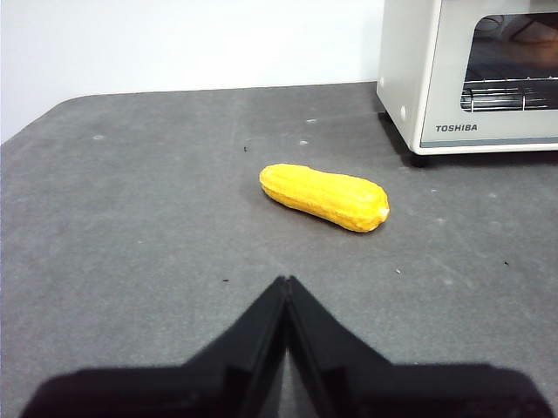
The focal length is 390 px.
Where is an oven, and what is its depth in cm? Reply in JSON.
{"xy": [471, 75], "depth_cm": 37.5}
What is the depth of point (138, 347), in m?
0.260
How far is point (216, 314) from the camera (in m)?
0.280
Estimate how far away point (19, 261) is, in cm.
33.9
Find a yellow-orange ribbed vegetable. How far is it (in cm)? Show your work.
Position in the image: (324, 198)
Edges: (317, 216), (331, 173)
Apparent span = sqrt((331 - 317)^2 + (216 - 173)^2) = 45 px
Real span: about 4.0 cm
Depth = focal length * real span / apparent span = 390 * 4.0 / 45 = 34.7 cm
